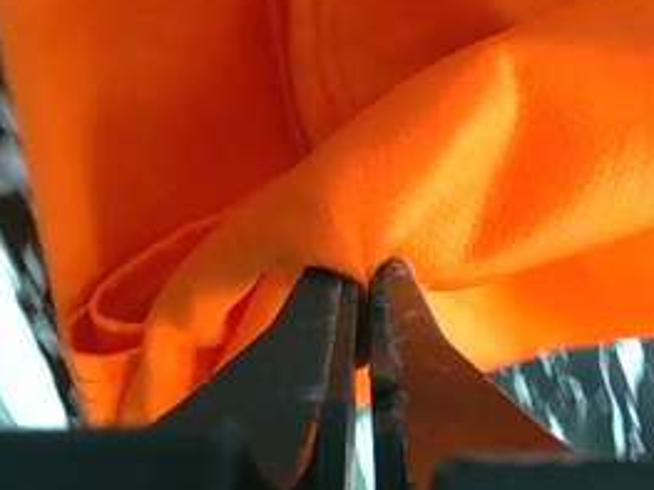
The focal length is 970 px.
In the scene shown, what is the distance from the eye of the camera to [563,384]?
1.160ft

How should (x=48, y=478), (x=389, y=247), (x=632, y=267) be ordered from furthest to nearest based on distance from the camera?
(x=632, y=267) → (x=389, y=247) → (x=48, y=478)

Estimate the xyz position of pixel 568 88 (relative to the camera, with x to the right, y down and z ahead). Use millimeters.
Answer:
(38, -25, 150)

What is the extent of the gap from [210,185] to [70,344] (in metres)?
0.044

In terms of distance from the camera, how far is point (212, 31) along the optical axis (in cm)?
20.5

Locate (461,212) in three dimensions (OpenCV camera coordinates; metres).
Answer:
(0.020, -0.005, 0.144)

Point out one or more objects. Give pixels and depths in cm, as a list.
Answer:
- orange t-shirt (401, 21): 22.0 cm

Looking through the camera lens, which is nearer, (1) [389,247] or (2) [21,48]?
(1) [389,247]

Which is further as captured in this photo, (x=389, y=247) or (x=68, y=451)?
(x=389, y=247)

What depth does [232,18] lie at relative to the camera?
206 millimetres

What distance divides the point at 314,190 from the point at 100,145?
0.267ft

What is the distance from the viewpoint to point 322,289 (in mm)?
128

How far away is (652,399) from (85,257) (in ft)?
0.883

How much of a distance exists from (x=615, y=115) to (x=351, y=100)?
3.01 inches

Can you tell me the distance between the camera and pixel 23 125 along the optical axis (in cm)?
19.7

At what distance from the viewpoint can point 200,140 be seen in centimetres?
20.9

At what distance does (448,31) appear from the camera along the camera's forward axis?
0.740ft

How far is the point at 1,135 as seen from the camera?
0.207 m
